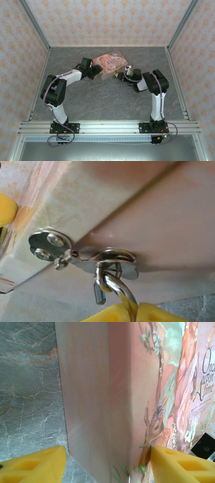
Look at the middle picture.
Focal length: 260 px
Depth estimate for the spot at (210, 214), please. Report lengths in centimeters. 6.2
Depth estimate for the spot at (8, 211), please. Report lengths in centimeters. 17.6
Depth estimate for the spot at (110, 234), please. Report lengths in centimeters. 8.1
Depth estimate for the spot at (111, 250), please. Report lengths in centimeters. 9.1
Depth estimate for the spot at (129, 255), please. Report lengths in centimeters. 9.1
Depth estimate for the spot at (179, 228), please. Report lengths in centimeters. 7.1
